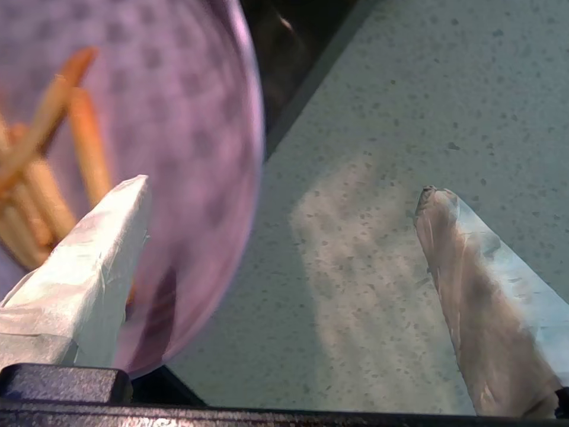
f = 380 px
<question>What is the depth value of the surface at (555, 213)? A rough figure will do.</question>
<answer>About 19 cm.</answer>
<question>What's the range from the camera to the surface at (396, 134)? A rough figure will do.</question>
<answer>About 20 cm.</answer>
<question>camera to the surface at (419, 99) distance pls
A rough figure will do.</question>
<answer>About 20 cm.</answer>
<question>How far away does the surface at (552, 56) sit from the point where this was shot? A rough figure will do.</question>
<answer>About 18 cm.</answer>
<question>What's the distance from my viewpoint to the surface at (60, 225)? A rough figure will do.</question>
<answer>About 16 cm.</answer>
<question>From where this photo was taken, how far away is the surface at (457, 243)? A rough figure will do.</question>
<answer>About 10 cm.</answer>
